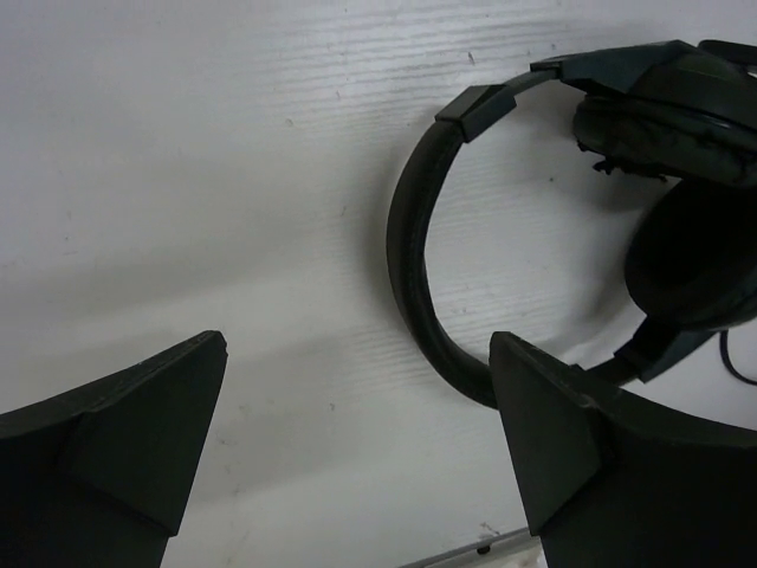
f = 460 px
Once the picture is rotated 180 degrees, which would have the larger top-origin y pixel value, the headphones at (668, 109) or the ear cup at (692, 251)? the headphones
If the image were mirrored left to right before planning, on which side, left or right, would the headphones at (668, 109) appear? left
